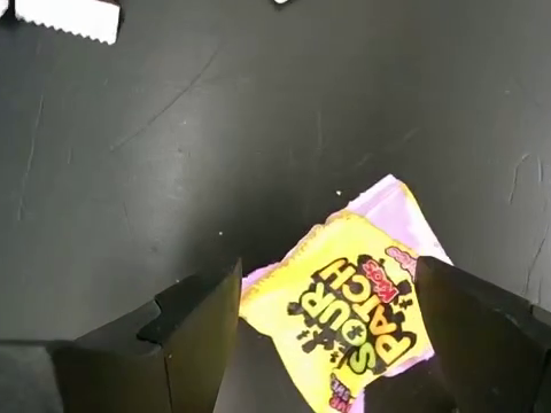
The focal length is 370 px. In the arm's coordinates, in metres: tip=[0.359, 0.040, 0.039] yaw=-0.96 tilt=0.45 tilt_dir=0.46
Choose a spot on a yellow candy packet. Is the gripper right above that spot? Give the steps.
Yellow candy packet: pixel (352, 309)
Where the gripper would land: (326, 272)
Error right in the image: about 0.008 m
Error up in the image: about -0.010 m
Image right, in the arm's axes = (cos(yaw), sin(yaw)) = (cos(-0.96), sin(-0.96)) = (0.574, -0.819)
Image up, in the arm's axes = (-sin(yaw), cos(yaw)) = (0.819, 0.574)
Move = error right * image right + error up * image up = 0.008 * (0.574, -0.819) + (-0.010) * (0.819, 0.574) = (-0.004, -0.012) m
Goal = tip + move = (0.359, 0.040) + (-0.004, -0.012) = (0.355, 0.028) m
Distance to move = sqrt((-0.004)^2 + (-0.012)^2) = 0.013 m
Lined up (within 0.02 m)? 0.013 < 0.02, so yes
